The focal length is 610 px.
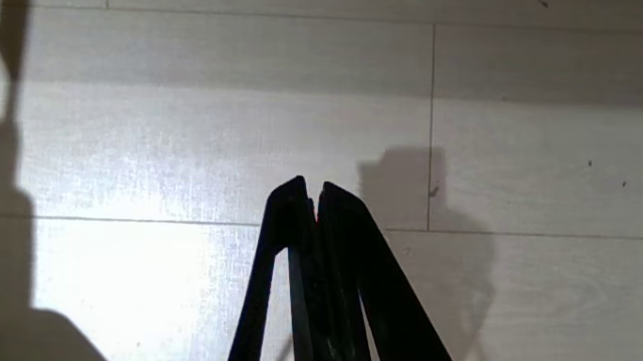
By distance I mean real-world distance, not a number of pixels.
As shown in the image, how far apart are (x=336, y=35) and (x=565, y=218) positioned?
28.1cm

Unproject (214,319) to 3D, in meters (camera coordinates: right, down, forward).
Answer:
(-0.102, 0.131, 0.562)

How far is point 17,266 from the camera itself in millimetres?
545

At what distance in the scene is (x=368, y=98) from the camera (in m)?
0.590

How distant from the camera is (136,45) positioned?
569 millimetres

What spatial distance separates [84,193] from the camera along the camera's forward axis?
556 mm

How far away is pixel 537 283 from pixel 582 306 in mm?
50

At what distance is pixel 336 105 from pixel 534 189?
20.6 cm

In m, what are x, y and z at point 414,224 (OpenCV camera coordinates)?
(0.087, 0.042, 0.587)

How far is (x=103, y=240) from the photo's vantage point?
1.820ft

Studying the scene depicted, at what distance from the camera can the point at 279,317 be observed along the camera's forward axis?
0.573 metres

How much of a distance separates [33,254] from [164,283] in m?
0.126

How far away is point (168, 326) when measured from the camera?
1.825ft

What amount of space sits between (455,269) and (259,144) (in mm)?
221

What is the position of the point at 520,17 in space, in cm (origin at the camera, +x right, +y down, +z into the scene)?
(18.8, -15.5, 61.0)

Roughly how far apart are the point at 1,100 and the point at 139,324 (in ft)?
0.816

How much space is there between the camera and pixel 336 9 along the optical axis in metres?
0.592

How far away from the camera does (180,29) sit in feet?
1.886
